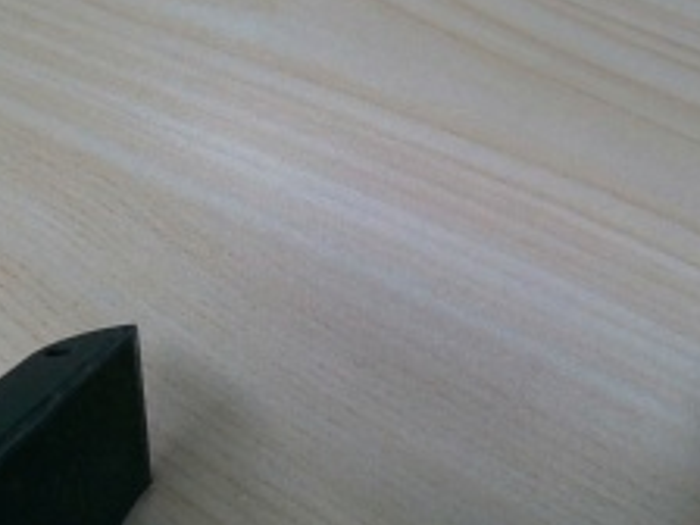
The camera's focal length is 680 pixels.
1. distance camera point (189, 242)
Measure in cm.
11.9 cm
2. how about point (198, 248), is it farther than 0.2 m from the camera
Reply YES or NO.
NO
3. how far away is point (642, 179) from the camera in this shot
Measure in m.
0.121 m
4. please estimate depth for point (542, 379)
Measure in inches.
4.0 in
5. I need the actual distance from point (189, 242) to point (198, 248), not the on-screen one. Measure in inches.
0.1 in
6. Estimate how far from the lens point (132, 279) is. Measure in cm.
11.5 cm
